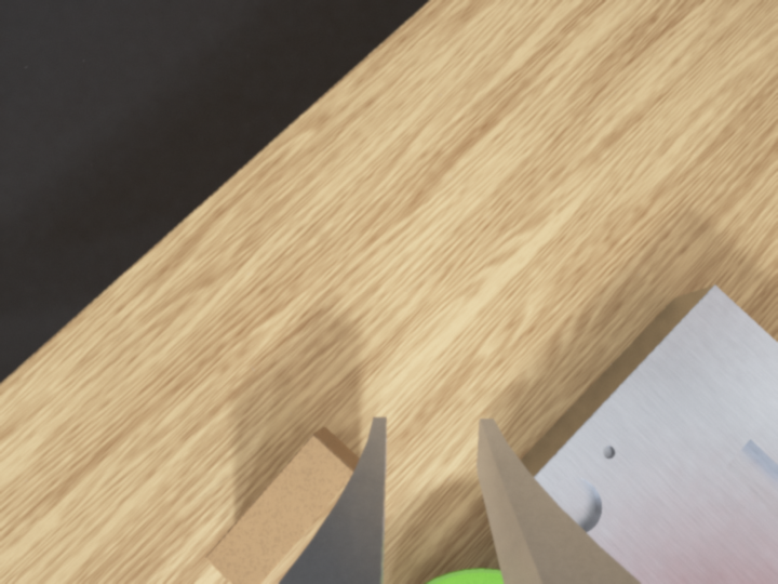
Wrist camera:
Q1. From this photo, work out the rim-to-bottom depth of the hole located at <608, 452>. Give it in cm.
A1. 0.4cm.

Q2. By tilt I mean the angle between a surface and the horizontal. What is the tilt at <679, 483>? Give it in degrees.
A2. 0 deg.

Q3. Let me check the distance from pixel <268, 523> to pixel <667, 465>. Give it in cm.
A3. 18.9cm.

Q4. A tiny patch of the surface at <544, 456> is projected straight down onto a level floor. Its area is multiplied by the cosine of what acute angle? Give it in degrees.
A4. 90 deg.

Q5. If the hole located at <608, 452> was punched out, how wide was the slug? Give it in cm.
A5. 0.6cm.

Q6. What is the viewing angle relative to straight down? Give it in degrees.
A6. 10 deg.

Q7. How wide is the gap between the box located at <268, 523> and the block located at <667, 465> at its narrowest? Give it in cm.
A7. 6.9cm.

